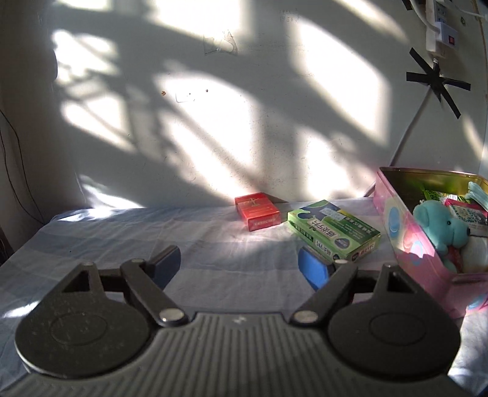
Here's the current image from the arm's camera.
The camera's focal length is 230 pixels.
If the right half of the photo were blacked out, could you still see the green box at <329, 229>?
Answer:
No
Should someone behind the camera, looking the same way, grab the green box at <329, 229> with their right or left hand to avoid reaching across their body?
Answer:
Right
